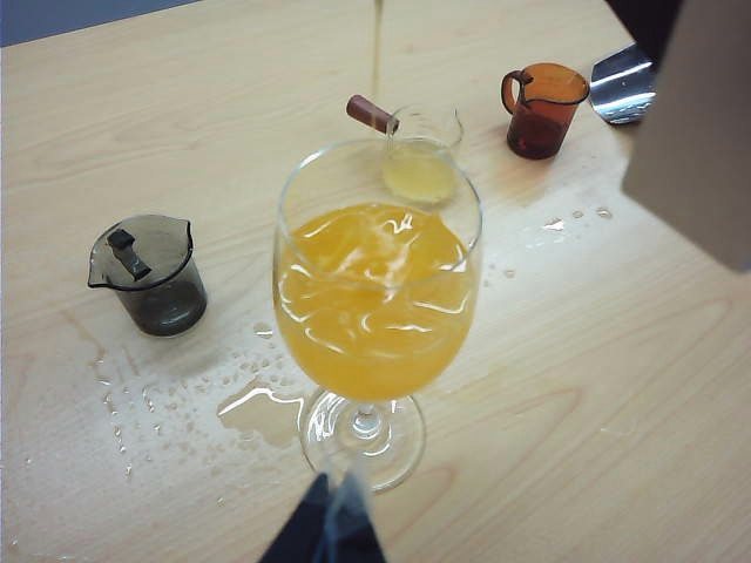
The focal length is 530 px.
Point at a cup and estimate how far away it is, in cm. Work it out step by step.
Position in the image: (552, 88)
Edges: (501, 89), (570, 125)
Size in the image = √((570 − 501)² + (125 − 89)²) = 78 px
Physical size ≈ 7.2 cm
Distance = focal length × physical size ÷ size in the image = 530 × 7.2 ÷ 78 = 48.9 cm
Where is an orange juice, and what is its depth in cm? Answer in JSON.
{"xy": [377, 304], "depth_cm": 17.2}
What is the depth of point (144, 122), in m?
0.485
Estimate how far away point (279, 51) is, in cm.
56.2
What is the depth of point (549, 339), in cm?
37.4
